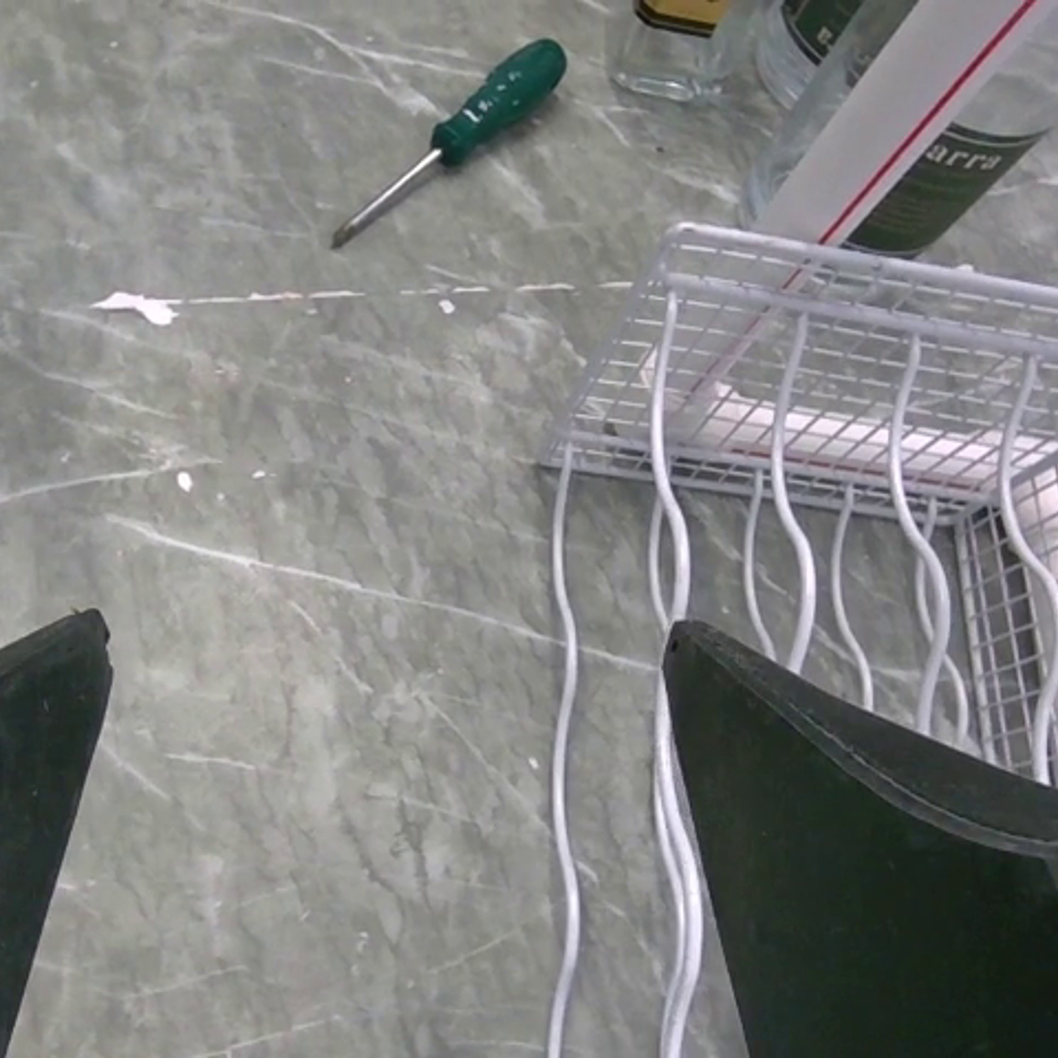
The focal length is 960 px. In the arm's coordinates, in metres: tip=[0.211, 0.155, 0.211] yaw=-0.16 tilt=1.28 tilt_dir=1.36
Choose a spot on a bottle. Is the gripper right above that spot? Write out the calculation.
Bottle: pixel (1052, 67)
Spot straight below the gripper: (301, 806)
Gap right in the picture ≈ 0.257 m
Gap up in the picture ≈ 0.255 m
Picture right, in the arm's axes = (cos(yaw), sin(yaw)) = (cos(-0.16), sin(-0.16)) = (0.987, -0.159)
Picture up, in the arm's axes = (-sin(yaw), cos(yaw)) = (0.159, 0.987)
Move = gap right × picture right + gap up × picture up = 0.257 × (0.987, -0.159) + 0.255 × (0.159, 0.987) = (0.294, 0.211) m
New position = tip + move = (0.211, 0.155) + (0.294, 0.211) = (0.505, 0.366) m
Distance to move = √(0.294² + 0.211²) = 0.362 m
Lined up (within 0.02 m)? 0.362 ≥ 0.02, so no
